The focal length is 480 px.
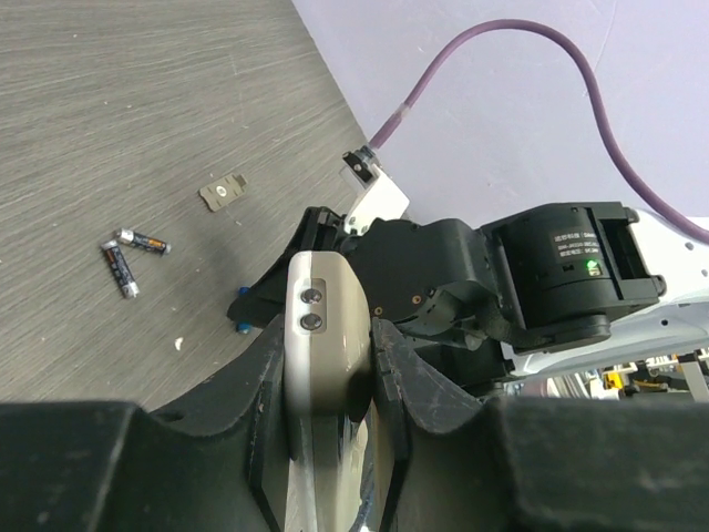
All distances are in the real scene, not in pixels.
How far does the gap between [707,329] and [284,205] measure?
1.371ft

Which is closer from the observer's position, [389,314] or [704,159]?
[389,314]

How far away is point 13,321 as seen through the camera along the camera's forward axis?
27.3 cm

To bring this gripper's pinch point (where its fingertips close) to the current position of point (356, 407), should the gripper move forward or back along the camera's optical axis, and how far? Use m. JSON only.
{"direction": "back", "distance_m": 0.036}

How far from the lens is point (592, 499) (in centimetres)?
3.1

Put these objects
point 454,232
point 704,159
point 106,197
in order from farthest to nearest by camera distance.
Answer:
point 704,159, point 106,197, point 454,232

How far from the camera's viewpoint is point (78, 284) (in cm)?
31.2

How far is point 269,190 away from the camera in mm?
520

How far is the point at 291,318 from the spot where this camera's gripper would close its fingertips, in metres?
0.036

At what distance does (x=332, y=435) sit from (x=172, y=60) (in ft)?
1.499

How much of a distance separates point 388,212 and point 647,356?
295mm

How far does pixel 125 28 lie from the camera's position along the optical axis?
16.60 inches

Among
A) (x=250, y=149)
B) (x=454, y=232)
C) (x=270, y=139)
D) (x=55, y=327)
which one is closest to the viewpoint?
(x=454, y=232)

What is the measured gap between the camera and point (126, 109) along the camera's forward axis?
0.393 metres

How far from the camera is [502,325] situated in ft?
0.912

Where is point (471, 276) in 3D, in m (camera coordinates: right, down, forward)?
(0.057, 0.005, 0.235)

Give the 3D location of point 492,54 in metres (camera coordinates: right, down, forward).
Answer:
(0.195, -0.300, 0.683)

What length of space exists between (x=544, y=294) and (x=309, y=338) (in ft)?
0.644

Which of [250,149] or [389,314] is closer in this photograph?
[389,314]

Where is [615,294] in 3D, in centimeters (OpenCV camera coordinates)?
(14.0, 1.5, 26.1)

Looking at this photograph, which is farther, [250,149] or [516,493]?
[250,149]

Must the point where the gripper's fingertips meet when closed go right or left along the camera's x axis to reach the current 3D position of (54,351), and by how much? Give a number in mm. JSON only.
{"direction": "left", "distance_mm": 177}

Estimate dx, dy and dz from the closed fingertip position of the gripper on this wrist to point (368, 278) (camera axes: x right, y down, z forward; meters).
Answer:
(0.016, -0.012, 0.107)

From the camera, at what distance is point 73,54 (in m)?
0.367

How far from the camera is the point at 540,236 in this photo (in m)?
0.279

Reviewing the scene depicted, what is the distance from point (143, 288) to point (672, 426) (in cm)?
36.6

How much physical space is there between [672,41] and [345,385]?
0.726m
